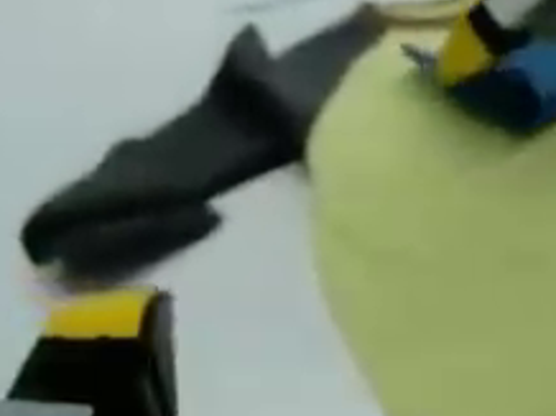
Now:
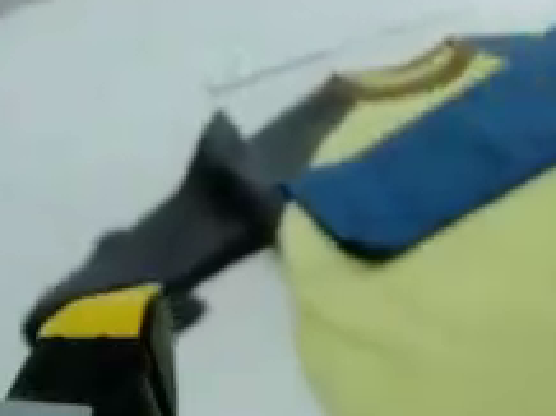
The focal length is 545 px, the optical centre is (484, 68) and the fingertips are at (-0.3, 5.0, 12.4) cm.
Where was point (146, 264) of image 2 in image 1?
[162, 172]
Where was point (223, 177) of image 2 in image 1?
[249, 90]
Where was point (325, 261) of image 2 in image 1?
[350, 182]
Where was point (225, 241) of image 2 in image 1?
[249, 153]
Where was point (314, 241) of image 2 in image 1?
[341, 161]
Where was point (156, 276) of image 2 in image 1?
[172, 186]
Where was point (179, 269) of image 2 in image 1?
[197, 178]
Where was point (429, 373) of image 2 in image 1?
[454, 304]
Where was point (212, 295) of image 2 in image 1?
[231, 207]
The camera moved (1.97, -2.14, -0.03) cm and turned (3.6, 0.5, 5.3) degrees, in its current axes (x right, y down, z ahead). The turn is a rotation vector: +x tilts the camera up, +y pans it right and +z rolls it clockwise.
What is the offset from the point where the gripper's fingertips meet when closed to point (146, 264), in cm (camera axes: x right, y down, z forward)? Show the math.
In image 1: (162, 172)
Lens distortion: too large to triangulate
Estimated depth ~ 25.1 cm
Right of the camera ~ -19.2 cm
Down from the camera ~ 11.1 cm
Offset = (right, down, depth) - fingertips = (-19.2, 11.1, 25.1) - (-0.3, 5.0, 12.4) = (-18.9, 6.1, 12.7) cm
Would closing now pinch that exact spot? no
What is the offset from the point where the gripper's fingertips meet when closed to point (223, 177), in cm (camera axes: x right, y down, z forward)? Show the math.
In image 1: (249, 90)
Lens distortion: too large to triangulate
Estimated depth ~ 30.3 cm
Right of the camera ~ -16.1 cm
Down from the camera ~ 6.7 cm
Offset = (right, down, depth) - fingertips = (-16.1, 6.7, 30.3) - (-0.3, 5.0, 12.4) = (-15.8, 1.7, 17.9) cm
Would closing now pinch that exact spot? no
